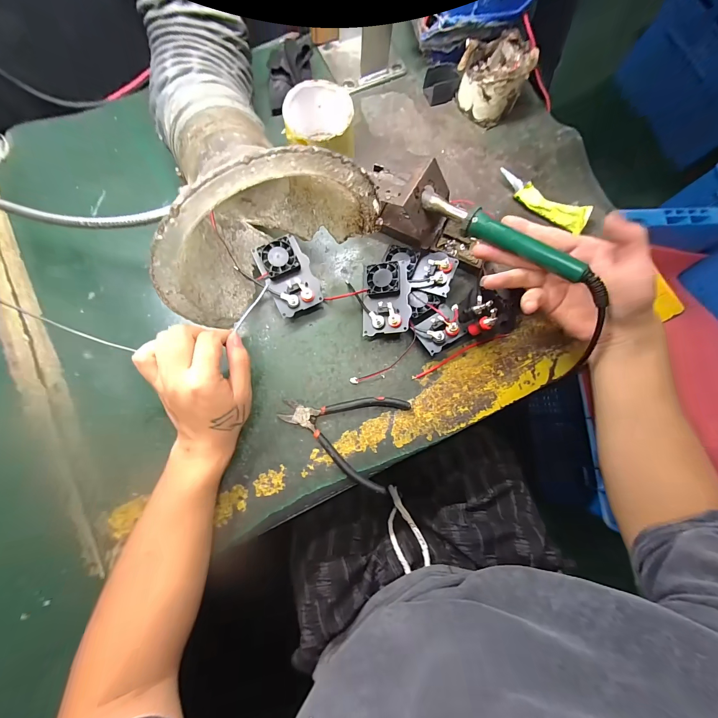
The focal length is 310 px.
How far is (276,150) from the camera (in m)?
0.208

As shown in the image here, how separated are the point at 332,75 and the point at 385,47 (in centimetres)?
8.0

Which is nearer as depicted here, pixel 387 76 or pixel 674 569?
pixel 674 569

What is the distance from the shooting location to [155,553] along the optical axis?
0.929ft

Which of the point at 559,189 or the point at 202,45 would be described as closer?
the point at 202,45

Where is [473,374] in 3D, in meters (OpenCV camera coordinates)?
(0.142, 0.019, 0.386)

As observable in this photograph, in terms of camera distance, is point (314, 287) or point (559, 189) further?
point (559, 189)

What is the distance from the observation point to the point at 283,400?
37.2cm

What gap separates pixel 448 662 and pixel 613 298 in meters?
0.372

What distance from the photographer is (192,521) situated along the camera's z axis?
0.304 meters

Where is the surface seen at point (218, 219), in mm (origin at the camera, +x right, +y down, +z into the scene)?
(-162, -160, 361)

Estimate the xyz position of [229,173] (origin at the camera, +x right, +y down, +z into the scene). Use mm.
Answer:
(-86, -122, 206)

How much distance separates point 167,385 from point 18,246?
31.8cm

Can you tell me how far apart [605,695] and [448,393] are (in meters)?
0.258

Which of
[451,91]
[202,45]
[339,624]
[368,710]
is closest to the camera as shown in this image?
[368,710]

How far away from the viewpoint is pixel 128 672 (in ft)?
0.862

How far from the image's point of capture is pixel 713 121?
3.699 feet

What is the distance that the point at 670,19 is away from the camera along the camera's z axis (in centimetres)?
118.3

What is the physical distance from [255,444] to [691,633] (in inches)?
15.06

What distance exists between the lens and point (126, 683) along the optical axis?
0.260 metres

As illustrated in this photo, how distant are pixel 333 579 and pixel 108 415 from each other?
0.340m

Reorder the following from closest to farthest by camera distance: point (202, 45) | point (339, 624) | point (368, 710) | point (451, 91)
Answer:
1. point (368, 710)
2. point (202, 45)
3. point (339, 624)
4. point (451, 91)

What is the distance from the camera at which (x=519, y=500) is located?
45.8 centimetres
